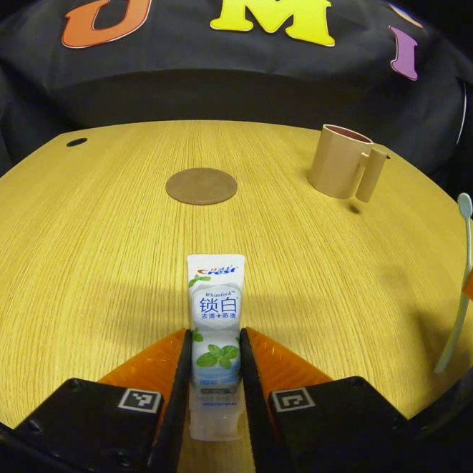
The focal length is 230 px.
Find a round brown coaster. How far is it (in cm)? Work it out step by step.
Location: (201, 186)
Edge pixels: (165, 186), (237, 186)
Apparent span = 237 - 165 = 72 px
Physical span ≈ 9.3 cm
Depth = focal length * physical span / apparent span = 230 * 9.3 / 72 = 29.7 cm
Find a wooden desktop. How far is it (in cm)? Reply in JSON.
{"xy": [63, 265], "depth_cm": 18.0}
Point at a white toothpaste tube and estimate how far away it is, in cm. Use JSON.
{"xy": [215, 321], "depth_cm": 12.9}
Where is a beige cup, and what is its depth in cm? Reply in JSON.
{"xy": [340, 161], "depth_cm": 23.6}
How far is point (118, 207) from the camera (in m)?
0.248
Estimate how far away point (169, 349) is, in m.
0.114
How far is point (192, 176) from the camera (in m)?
0.305
